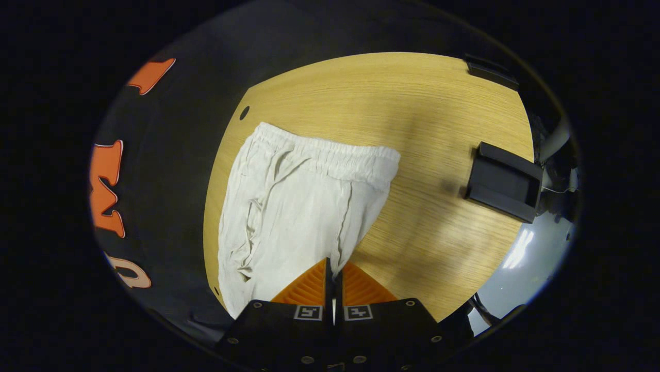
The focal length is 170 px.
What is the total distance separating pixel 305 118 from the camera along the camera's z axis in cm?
24.8

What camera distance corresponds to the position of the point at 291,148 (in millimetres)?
237

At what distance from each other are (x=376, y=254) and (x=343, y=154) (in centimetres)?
13.0

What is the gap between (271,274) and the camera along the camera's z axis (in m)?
0.223

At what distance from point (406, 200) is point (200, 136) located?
0.643m

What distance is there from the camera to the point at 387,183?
0.158 metres

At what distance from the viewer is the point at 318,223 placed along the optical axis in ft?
0.619

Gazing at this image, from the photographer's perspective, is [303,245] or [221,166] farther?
[221,166]

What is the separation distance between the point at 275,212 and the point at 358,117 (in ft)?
0.623

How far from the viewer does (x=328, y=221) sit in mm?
181

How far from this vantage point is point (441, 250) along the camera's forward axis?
120mm

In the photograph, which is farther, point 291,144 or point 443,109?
point 291,144

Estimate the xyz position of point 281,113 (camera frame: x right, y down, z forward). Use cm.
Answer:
(-10.0, -17.5, 29.3)

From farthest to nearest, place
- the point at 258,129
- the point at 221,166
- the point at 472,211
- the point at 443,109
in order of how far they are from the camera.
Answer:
the point at 221,166
the point at 258,129
the point at 443,109
the point at 472,211

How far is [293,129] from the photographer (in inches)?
10.21

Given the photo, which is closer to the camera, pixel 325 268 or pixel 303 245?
pixel 325 268

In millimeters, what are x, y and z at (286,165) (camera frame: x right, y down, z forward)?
(-65, -41, 233)

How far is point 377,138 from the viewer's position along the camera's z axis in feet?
0.572

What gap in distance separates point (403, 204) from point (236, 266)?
351mm

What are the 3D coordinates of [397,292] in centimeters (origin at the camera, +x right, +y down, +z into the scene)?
(7.0, 12.2, 13.3)

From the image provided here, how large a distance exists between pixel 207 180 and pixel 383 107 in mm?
644

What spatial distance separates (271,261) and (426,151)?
10.47 inches

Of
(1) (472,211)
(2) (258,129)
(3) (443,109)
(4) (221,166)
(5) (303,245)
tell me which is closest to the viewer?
(1) (472,211)
